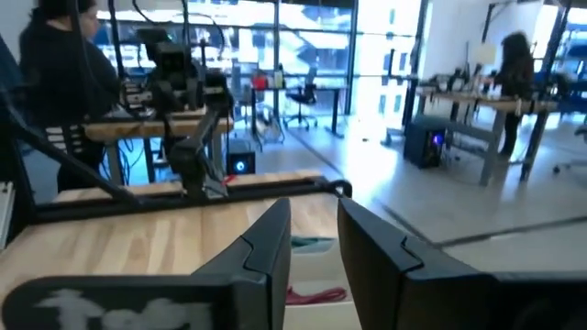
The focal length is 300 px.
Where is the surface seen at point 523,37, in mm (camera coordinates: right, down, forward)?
(2314, -1265, 2973)

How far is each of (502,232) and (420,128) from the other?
1546 mm

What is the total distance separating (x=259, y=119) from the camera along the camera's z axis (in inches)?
166.00

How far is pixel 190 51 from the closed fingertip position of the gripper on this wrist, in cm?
53.0

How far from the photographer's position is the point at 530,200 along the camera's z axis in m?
2.733

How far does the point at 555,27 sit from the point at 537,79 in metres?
0.599

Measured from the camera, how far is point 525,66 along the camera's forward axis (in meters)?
3.000

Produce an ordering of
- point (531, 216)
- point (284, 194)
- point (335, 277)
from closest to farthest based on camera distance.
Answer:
point (335, 277), point (284, 194), point (531, 216)

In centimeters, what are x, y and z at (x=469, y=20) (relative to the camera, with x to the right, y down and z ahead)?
(238.6, -192.8, 400.7)

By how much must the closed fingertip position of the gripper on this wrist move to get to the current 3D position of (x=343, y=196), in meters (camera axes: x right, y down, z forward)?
(0.126, 0.071, 0.695)

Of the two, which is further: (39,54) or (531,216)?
(531,216)

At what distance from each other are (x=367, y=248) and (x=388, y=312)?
1.5 cm

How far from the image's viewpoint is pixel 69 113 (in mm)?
1571

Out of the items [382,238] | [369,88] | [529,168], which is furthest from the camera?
[369,88]

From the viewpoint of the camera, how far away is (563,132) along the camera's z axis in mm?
4885

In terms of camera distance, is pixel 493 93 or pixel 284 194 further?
pixel 493 93

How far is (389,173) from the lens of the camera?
10.903 feet

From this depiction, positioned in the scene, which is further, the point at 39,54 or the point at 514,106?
the point at 514,106

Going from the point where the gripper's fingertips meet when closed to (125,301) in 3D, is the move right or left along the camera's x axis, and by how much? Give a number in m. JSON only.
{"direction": "left", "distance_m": 0.030}

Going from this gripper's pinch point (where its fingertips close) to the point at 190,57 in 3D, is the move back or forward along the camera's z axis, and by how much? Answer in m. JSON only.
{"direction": "forward", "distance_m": 0.440}

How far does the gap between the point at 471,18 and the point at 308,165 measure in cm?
300.9

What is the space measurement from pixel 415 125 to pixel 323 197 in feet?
10.195

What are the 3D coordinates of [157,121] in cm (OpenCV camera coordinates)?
(-73.3, -22.7, 162.0)

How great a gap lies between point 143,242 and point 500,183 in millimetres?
3507

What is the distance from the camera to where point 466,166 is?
11.723ft

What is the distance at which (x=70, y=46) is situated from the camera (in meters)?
1.494

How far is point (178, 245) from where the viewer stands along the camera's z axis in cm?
60.1
